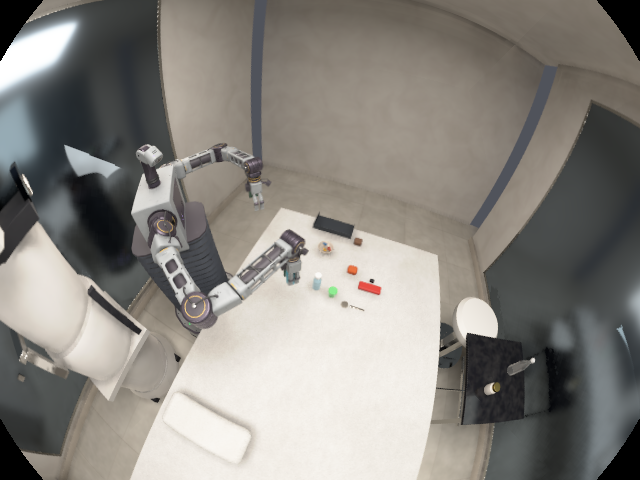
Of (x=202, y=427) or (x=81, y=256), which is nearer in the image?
(x=202, y=427)

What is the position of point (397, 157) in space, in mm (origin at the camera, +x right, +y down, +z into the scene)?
(1050, -1117, 2723)

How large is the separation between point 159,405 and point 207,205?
6.924 feet

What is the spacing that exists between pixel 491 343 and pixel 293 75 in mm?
3448

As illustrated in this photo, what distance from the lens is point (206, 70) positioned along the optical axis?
4.704ft

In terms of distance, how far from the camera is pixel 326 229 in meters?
1.417

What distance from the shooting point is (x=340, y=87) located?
2288mm

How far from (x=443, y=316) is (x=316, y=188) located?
2337mm

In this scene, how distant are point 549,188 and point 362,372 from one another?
2246 millimetres

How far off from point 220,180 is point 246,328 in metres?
2.022

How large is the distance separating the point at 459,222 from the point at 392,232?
1.380 metres

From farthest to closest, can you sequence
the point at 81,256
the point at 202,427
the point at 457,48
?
the point at 457,48
the point at 81,256
the point at 202,427

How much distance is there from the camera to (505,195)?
2.011 meters

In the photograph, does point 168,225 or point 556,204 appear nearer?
point 168,225

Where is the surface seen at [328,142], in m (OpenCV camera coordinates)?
(0.119, -1.365, 2.885)

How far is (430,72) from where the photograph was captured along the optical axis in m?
1.803

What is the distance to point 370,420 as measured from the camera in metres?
0.708

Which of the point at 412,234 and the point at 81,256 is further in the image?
the point at 412,234

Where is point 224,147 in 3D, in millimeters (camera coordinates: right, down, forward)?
(-566, -548, 1146)

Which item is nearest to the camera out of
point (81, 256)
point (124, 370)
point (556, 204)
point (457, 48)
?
point (124, 370)

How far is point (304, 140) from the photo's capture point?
116.71 inches

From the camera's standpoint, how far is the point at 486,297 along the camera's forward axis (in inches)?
77.77

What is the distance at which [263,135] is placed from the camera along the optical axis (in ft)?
10.084
